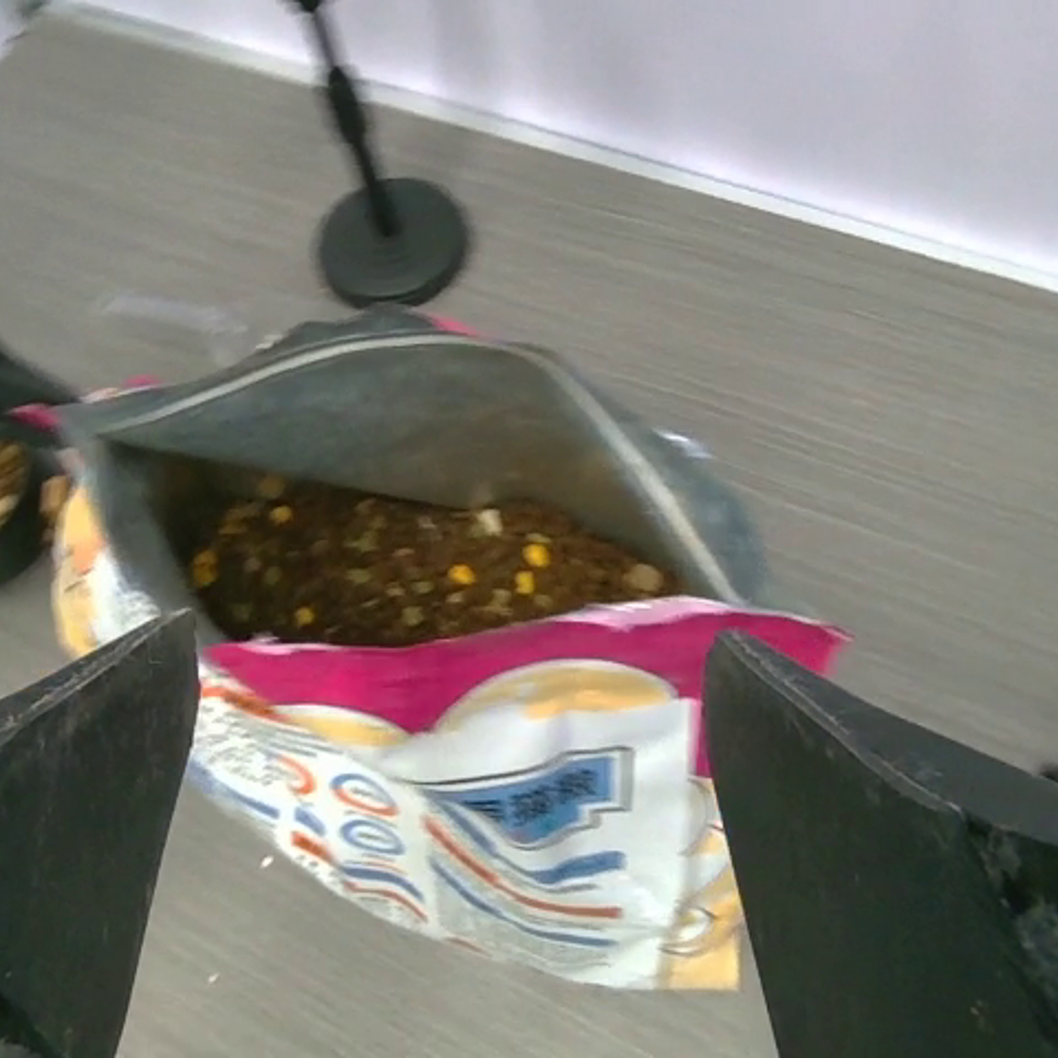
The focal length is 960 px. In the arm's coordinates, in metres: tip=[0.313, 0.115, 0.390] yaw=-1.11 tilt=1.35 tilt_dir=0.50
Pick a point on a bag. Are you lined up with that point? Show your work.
Bag: at (472, 776)
Where the gripper would land if it went straight down: (513, 808)
Error right in the image ≈ -0.011 m
Error up in the image ≈ 0.008 m
Image right, in the arm's axes = (cos(yaw), sin(yaw)) = (cos(-1.11), sin(-1.11)) = (0.445, -0.896)
Image up, in the arm's axes = (-sin(yaw), cos(yaw)) = (0.896, 0.445)
Move = error right × image right + error up × image up = -0.011 × (0.445, -0.896) + 0.008 × (0.896, 0.445) = (0.002, 0.013) m
New position = tip + move = (0.313, 0.115) + (0.002, 0.013) = (0.315, 0.128) m
Length of the move = √(0.002² + 0.013²) = 0.013 m
Lined up (within 0.02 m)? 0.013 < 0.02, so yes
